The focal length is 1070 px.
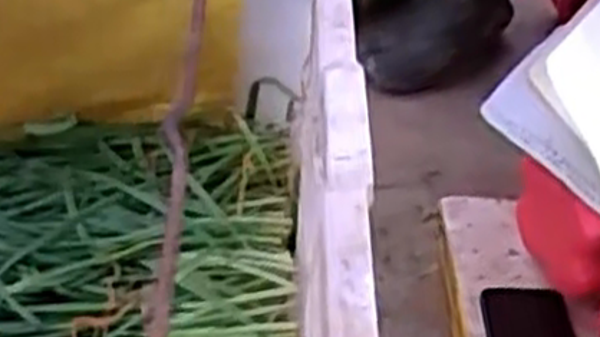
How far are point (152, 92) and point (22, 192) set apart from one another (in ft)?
0.419

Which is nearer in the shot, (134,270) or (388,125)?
(134,270)

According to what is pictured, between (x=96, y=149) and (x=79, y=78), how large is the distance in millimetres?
59

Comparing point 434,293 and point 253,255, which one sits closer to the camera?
point 253,255

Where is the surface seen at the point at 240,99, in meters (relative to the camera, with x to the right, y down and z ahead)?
(-0.048, -0.056, 0.870)

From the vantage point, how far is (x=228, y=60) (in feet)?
2.779

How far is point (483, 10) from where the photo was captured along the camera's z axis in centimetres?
127.2

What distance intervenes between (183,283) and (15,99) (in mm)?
249

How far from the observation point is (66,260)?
29.92 inches

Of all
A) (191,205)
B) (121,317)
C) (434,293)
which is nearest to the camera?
(121,317)

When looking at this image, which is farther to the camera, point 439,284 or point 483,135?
point 483,135

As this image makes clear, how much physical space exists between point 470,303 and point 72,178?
0.365 meters

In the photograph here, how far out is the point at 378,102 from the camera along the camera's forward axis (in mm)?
1235

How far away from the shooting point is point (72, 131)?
87.3 cm

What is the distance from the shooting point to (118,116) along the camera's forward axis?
2.911ft

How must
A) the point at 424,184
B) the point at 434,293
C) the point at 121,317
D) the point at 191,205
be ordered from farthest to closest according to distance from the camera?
1. the point at 424,184
2. the point at 434,293
3. the point at 191,205
4. the point at 121,317

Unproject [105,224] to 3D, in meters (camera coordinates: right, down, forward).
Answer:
(-0.141, 0.040, 0.795)

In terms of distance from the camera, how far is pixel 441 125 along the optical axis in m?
1.209

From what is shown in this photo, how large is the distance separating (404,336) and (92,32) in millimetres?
392

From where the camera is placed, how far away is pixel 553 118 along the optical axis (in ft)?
2.778

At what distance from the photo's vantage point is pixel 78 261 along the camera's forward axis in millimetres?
757

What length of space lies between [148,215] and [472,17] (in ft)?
2.023

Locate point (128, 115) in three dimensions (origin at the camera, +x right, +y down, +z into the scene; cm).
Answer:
(-13.9, -4.3, 88.3)
